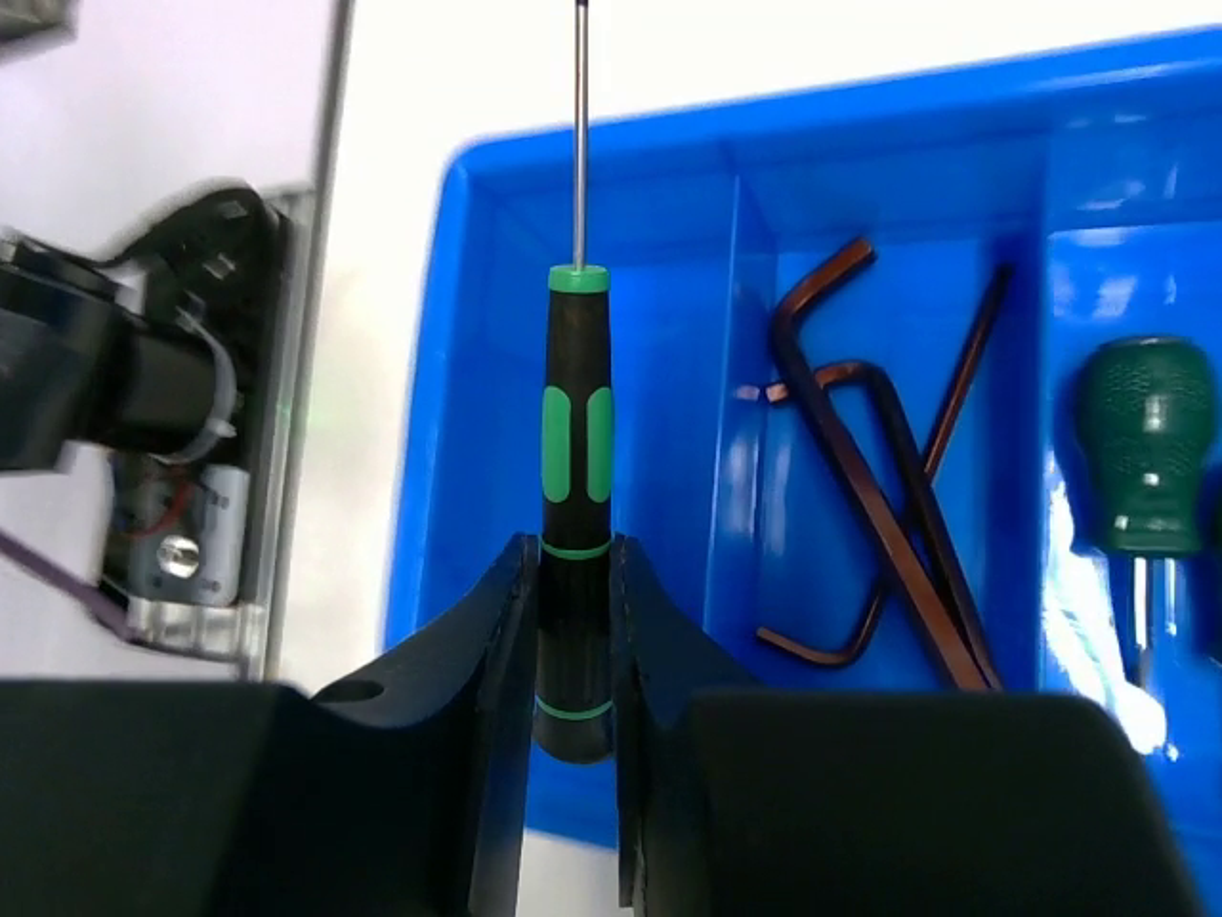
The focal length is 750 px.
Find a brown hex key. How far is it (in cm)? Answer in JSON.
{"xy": [944, 606], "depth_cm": 19.9}
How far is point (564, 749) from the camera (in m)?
0.13
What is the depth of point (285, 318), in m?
0.36
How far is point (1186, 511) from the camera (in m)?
0.19
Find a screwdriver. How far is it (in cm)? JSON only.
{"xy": [1148, 392], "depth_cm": 19.5}
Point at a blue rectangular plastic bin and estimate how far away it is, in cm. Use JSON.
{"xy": [1072, 167], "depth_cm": 19.9}
